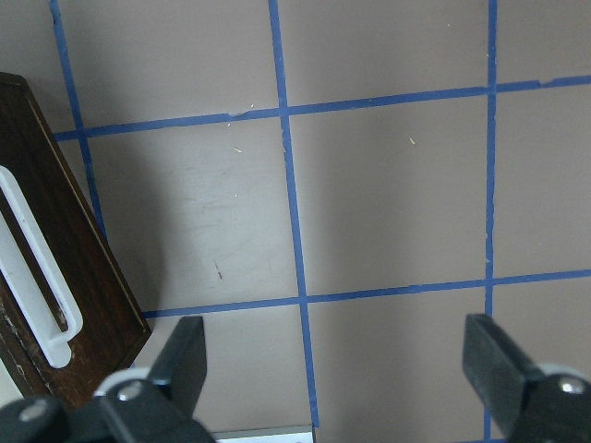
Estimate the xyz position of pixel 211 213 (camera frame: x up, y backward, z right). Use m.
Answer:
(0.008, -0.525, -0.112)

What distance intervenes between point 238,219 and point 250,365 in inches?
7.95

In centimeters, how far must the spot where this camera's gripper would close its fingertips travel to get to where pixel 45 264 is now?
30.5

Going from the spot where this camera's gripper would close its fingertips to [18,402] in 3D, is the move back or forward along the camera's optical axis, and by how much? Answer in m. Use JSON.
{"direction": "back", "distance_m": 0.063}

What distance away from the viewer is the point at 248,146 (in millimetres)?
505

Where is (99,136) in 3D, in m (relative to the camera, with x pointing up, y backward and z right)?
(0.097, -0.502, -0.237)

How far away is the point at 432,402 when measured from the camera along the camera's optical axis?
1.939 ft

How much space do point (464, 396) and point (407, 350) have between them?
108mm

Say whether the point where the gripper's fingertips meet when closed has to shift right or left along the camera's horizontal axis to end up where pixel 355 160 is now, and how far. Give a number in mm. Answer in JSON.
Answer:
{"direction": "right", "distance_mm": 51}

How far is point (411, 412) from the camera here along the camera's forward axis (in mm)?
595

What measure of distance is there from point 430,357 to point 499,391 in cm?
48.9

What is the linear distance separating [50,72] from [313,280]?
388 mm

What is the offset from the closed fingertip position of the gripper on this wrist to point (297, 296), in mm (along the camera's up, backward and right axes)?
(-60, -393, -18)

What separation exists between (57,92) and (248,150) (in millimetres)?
225

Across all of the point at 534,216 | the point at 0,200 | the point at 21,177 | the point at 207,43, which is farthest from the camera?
the point at 534,216

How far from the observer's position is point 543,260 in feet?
1.773

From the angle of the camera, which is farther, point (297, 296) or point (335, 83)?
point (297, 296)

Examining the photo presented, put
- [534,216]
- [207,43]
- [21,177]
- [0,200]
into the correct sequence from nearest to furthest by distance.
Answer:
[0,200] < [21,177] < [207,43] < [534,216]

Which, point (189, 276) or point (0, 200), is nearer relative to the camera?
point (0, 200)

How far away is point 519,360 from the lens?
0.373 feet

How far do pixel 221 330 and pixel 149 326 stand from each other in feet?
0.305

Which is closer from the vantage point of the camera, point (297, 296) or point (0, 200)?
point (0, 200)

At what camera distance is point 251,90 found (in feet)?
1.608

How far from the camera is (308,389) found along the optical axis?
23.08 inches

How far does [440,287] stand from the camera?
549mm

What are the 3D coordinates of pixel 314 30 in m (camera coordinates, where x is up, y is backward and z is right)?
(0.207, -0.474, 0.012)

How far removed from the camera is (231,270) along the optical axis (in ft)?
1.781
